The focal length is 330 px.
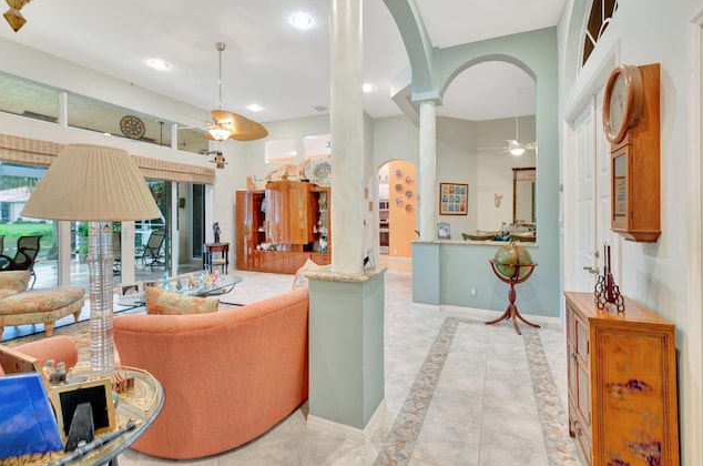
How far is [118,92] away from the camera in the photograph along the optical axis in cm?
552

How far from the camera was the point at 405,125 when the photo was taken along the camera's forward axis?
731 centimetres

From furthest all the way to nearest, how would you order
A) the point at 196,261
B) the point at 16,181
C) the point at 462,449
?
the point at 196,261
the point at 16,181
the point at 462,449

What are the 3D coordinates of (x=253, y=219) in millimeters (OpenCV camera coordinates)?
(-2287, -321, 7602)

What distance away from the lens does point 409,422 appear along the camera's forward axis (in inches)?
80.2

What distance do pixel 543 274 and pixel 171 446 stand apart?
3.95m

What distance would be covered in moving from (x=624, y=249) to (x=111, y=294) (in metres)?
2.66

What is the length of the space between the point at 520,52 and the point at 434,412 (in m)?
4.13

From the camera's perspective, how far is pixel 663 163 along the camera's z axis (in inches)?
56.4

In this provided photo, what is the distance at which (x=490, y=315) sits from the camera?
4.15m

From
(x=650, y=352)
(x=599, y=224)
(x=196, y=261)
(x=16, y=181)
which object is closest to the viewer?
(x=650, y=352)

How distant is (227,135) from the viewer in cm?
410

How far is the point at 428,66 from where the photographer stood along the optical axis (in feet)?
13.6

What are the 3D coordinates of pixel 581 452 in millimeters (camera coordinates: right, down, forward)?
(1185, 1129, 1674)

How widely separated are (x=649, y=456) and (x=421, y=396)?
1254 mm

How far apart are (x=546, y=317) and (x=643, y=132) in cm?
297

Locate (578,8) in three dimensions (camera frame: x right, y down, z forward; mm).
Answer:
(2131, -2110, 3056)

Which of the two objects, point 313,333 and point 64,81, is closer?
point 313,333

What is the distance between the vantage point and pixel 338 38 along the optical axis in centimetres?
192

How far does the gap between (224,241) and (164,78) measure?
140 inches

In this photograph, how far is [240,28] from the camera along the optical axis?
4037 millimetres

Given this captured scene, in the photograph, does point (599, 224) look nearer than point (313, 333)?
No

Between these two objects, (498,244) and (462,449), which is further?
(498,244)
